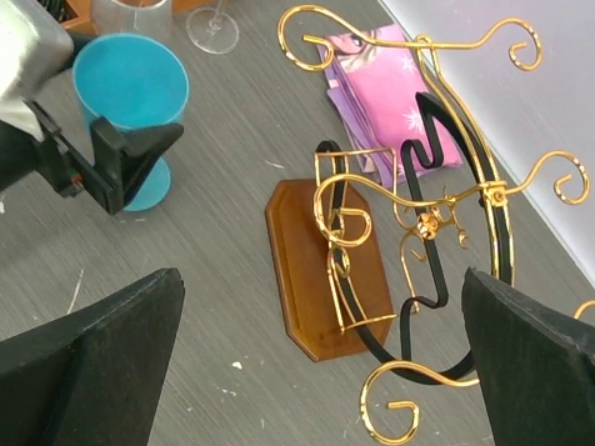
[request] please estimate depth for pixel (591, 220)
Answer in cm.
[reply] 71.6 centimeters from the camera.
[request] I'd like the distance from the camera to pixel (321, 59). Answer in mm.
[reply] It's roughly 682 millimeters from the lens.
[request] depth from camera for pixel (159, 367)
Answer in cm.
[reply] That's 13.4 centimeters.
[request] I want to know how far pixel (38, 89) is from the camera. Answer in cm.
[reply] It's roughly 25.4 centimeters from the lens.
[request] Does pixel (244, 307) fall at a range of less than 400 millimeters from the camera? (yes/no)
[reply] No.
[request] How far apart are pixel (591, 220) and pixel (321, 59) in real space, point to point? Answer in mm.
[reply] roughly 471 millimeters
